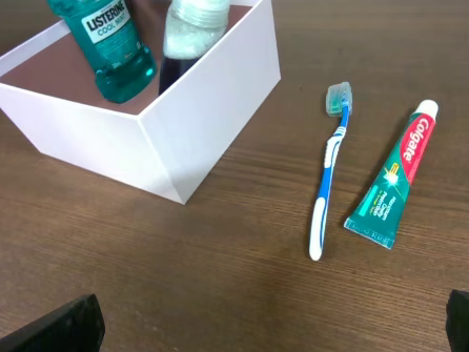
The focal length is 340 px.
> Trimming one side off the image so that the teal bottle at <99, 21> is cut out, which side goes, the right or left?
Left
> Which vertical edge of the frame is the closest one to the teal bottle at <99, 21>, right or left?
Left
